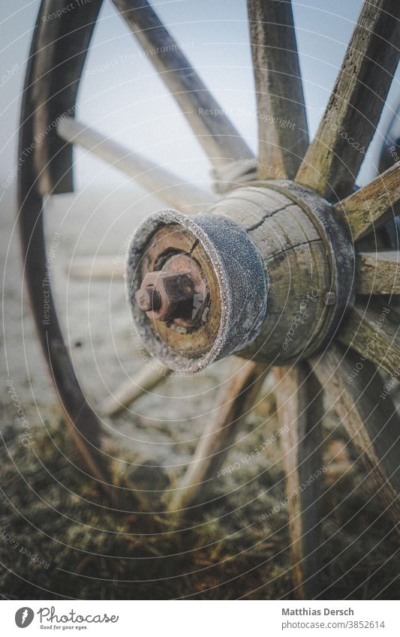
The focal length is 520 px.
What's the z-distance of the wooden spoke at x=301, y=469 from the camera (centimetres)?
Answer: About 54.8 centimetres
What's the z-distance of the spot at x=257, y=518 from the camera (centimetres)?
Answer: About 71.6 centimetres
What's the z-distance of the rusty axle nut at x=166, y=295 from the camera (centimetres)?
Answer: About 42.8 centimetres
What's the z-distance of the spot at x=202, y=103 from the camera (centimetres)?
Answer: About 58.7 centimetres
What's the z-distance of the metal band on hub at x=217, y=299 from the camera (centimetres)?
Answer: About 42.7 centimetres
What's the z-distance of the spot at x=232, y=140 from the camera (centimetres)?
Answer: About 60.0 centimetres
